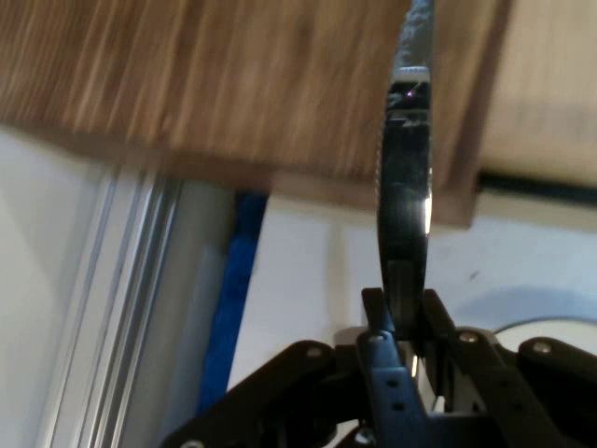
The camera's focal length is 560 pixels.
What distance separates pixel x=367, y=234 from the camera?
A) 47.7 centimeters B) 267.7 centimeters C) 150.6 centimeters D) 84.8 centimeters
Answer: A) 47.7 centimeters
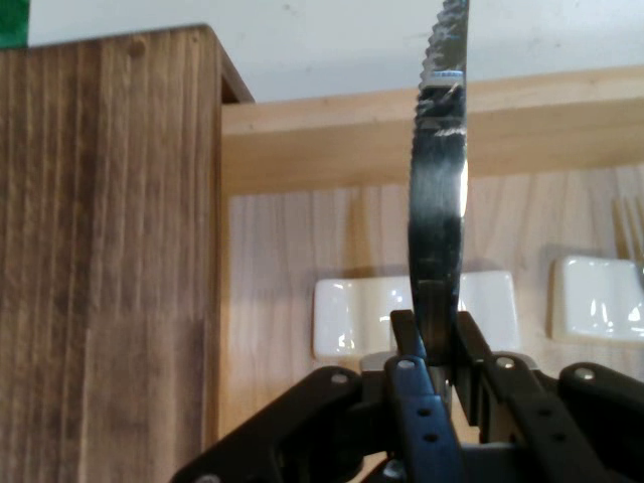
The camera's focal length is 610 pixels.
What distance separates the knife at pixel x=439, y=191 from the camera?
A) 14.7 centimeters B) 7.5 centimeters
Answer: A) 14.7 centimeters
